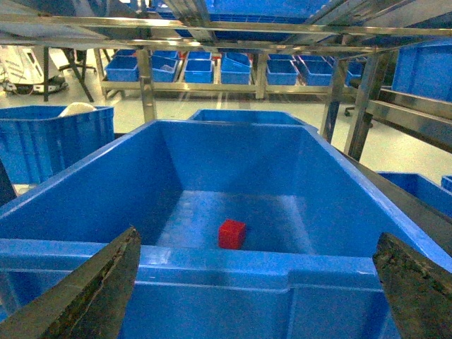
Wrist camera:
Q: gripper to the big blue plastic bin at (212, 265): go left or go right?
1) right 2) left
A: 2
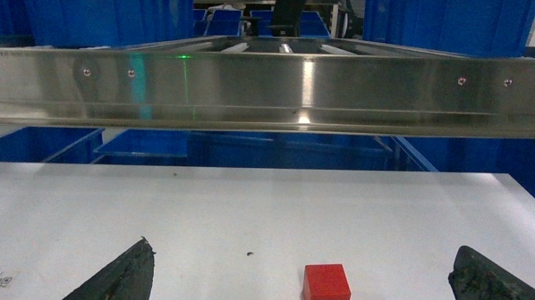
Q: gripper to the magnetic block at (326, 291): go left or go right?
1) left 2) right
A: 2
